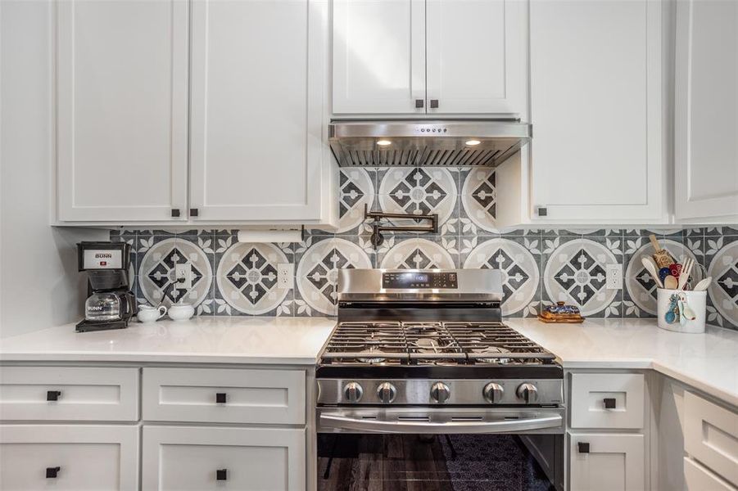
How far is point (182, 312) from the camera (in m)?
1.838
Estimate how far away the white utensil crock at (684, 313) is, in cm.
159.9
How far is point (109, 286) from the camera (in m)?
1.685
